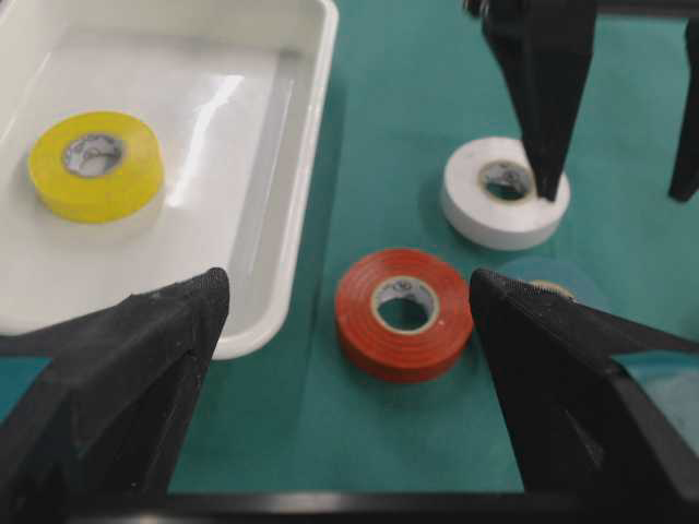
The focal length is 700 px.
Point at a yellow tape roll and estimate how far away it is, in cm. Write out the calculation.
Pixel: (95, 164)
Endpoints: (33, 181), (159, 154)
Apparent size = sqrt((159 - 33)^2 + (181 - 154)^2) = 129 px
Actual size: about 7.2 cm
Depth = focal length * actual size / apparent size = 700 * 7.2 / 129 = 39.1 cm
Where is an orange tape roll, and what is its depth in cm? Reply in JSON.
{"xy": [391, 354], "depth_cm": 34.9}
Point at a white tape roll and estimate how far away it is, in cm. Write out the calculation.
Pixel: (492, 204)
Endpoints: (450, 158), (552, 233)
Apparent size = sqrt((552 - 450)^2 + (233 - 158)^2) = 127 px
Actual size: about 7.7 cm
Depth = focal length * actual size / apparent size = 700 * 7.7 / 127 = 42.4 cm
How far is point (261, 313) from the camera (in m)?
0.34
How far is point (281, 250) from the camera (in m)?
0.36
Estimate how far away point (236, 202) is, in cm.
42.3
